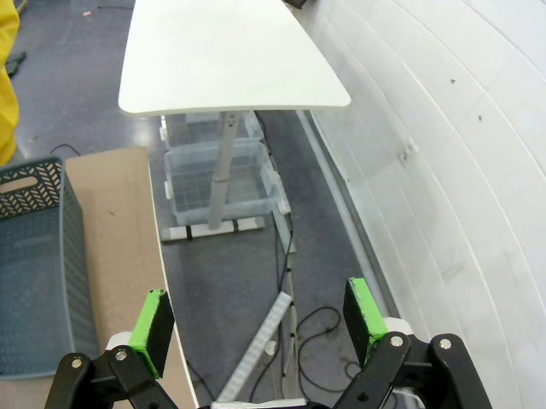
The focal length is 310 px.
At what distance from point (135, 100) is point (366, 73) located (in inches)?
45.34

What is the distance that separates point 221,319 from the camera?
50.10 inches

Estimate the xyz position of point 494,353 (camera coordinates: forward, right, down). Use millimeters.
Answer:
(843, 813, 522)

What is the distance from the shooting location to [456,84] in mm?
896

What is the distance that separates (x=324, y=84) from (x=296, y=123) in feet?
3.990

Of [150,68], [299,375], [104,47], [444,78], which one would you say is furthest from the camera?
[104,47]

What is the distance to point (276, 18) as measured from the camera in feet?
3.189

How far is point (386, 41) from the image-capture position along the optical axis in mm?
1185

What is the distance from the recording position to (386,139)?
1332 mm

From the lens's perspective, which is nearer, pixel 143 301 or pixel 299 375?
pixel 143 301

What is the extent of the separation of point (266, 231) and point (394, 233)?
2.034 feet

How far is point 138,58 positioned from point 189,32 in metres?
0.203

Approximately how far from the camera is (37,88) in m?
1.678

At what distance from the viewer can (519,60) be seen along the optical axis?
633 mm

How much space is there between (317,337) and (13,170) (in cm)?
129.2

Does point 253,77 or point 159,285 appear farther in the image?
point 253,77

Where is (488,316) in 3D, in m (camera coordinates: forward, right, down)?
(0.884, 0.779, 0.381)

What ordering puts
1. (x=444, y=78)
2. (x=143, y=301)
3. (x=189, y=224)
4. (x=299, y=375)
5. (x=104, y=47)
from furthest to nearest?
(x=104, y=47)
(x=189, y=224)
(x=299, y=375)
(x=444, y=78)
(x=143, y=301)

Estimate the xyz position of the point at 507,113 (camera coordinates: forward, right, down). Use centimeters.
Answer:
(73.2, 72.7, -30.3)

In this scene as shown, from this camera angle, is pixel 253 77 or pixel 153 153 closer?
pixel 253 77

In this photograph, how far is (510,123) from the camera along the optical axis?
2.390 feet

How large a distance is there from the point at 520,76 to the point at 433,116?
1.361 feet

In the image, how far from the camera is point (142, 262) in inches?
17.75
